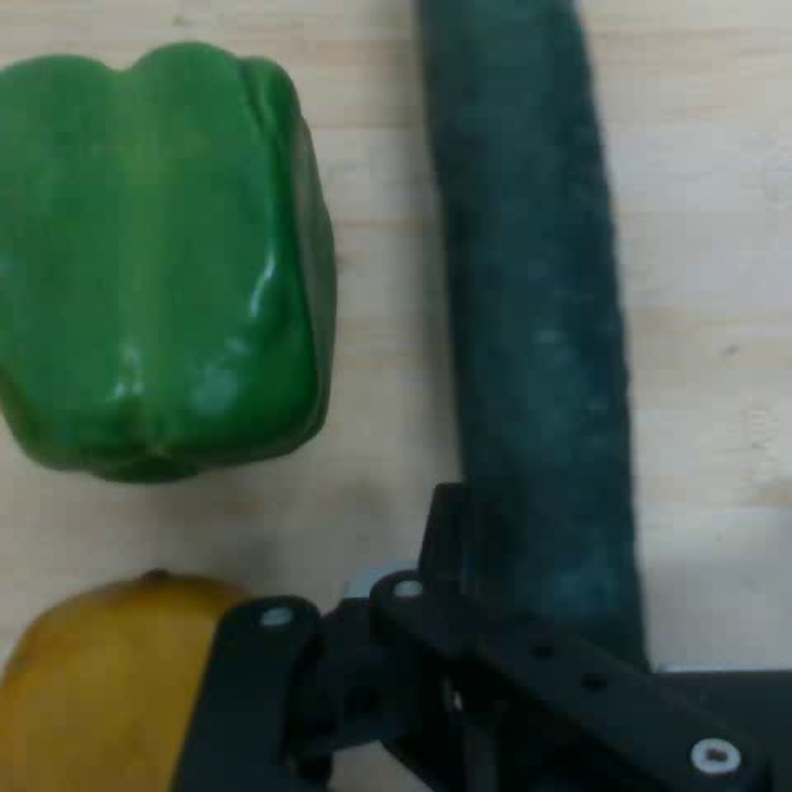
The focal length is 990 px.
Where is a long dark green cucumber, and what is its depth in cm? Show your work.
Position in the image: (537, 322)
Endpoints: (453, 339), (623, 324)
Apparent size = sqrt((623 - 453)^2 + (339 - 324)^2) = 171 px
Actual size: about 3.8 cm
Depth = focal length * actual size / apparent size = 990 * 3.8 / 171 = 22.0 cm
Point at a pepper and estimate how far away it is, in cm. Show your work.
Position in the image: (170, 273)
Endpoints: (168, 47), (168, 479)
Apparent size = 479 - 47 = 432 px
Actual size: about 8.2 cm
Depth = focal length * actual size / apparent size = 990 * 8.2 / 432 = 18.8 cm
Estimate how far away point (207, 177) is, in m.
0.18
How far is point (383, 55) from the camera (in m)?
0.25
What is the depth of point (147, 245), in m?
0.17
